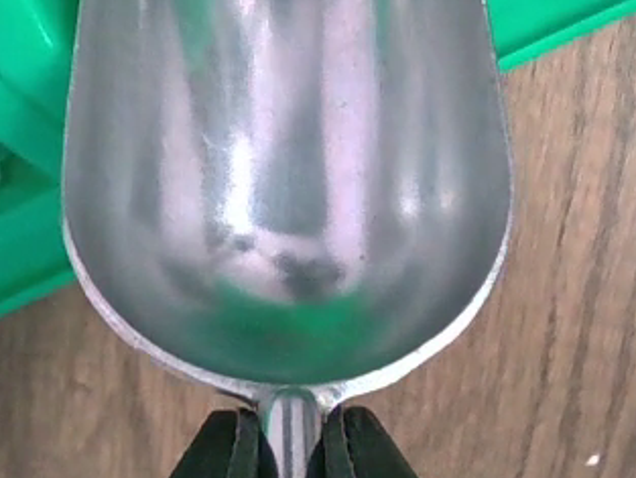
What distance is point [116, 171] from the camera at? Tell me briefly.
It's 0.103m away.

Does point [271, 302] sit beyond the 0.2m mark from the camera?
no

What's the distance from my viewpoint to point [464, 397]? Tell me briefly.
It's about 0.211m away.

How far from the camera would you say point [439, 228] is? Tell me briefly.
Looks like 0.101m.

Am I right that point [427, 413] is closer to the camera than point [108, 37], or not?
no

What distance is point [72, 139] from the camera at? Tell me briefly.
It's 0.101m away.

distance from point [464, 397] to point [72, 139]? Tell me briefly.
Close to 0.140m.

